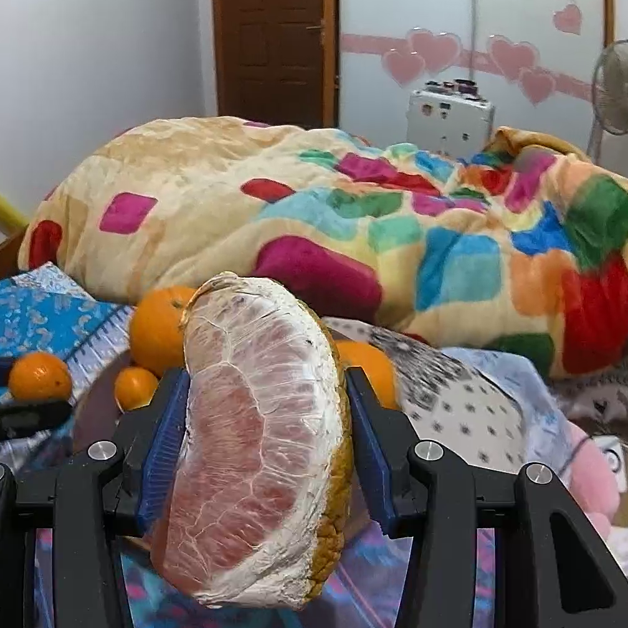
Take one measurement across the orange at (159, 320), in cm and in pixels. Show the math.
Real size ≈ 5.5 cm
Edge pixels: (152, 372), (165, 287)
Size in pixels = √((165 - 152)² + (372 - 287)²) = 86 px
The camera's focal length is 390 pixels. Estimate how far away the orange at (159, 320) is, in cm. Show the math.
Distance = focal length × real size / size in pixels = 390 × 5.5 / 86 = 24.9 cm
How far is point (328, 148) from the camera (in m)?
0.871
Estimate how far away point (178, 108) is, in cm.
230.7
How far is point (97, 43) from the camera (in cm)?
147.3
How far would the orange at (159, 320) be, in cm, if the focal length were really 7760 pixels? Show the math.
Distance = focal length × real size / size in pixels = 7760 × 5.5 / 86 = 496.3 cm
